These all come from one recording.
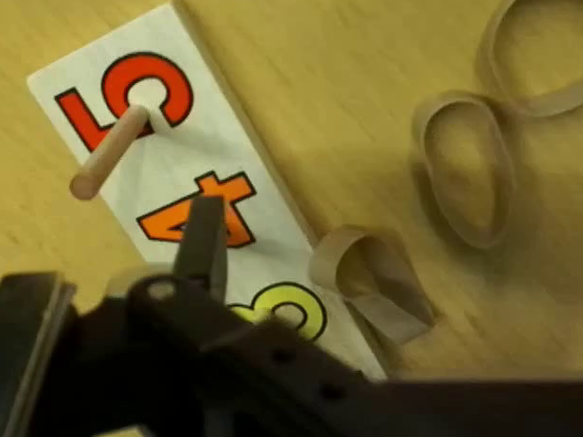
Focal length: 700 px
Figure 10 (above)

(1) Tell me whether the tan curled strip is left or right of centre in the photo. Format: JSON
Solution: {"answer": "right"}
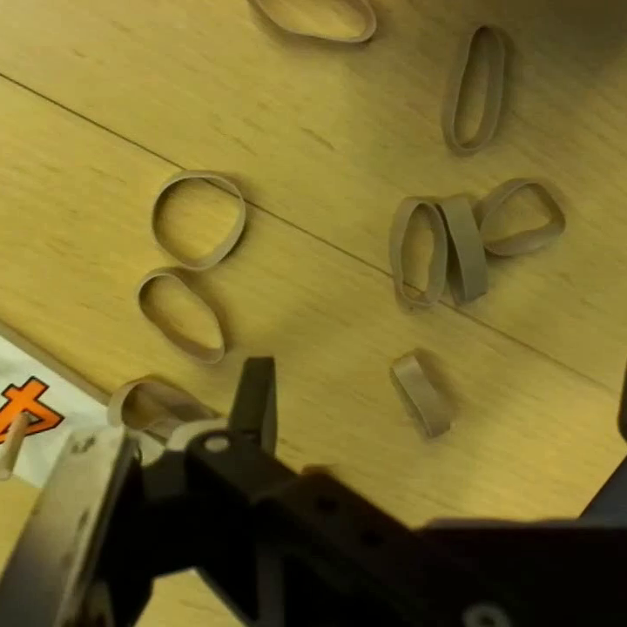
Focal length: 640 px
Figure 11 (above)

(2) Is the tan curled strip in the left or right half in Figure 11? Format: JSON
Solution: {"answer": "left"}
